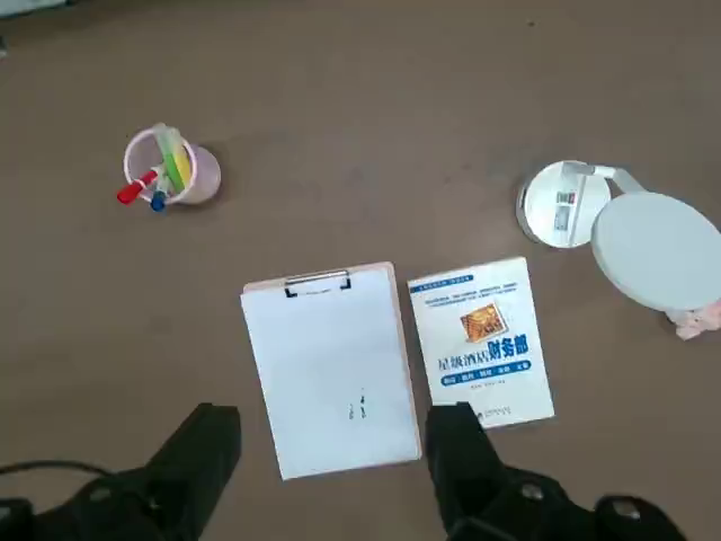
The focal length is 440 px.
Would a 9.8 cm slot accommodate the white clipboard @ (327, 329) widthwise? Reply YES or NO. NO
